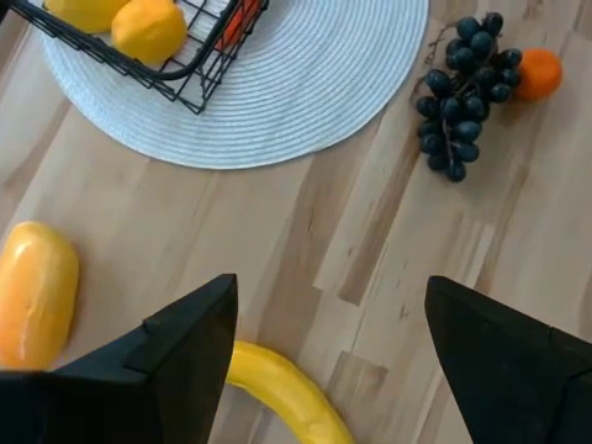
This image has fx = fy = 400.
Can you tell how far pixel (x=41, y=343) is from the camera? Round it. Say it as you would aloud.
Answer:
Thirty centimetres
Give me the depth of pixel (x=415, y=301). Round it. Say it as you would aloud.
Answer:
Thirty-five centimetres
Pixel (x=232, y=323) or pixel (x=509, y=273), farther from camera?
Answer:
Pixel (x=509, y=273)
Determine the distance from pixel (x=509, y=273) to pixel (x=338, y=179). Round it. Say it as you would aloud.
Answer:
Eighteen centimetres
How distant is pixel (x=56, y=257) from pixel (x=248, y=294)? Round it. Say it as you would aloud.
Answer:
Fifteen centimetres
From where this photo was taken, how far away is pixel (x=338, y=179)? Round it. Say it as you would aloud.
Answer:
Thirty-six centimetres
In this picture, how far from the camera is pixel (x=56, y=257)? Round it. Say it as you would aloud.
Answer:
Thirty-one centimetres
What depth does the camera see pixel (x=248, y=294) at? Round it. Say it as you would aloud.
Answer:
Thirty-five centimetres
